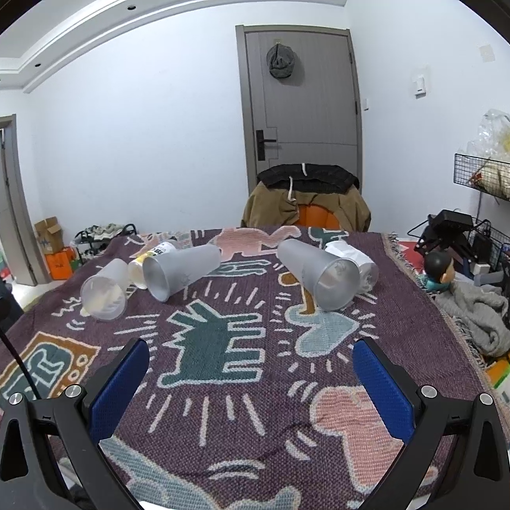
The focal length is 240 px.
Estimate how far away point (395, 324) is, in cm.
31.1
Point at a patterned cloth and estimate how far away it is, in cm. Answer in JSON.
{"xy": [251, 409], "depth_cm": 22.6}
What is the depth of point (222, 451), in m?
0.18
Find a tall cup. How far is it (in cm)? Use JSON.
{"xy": [168, 273], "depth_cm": 38.9}
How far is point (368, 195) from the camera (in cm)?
157.1
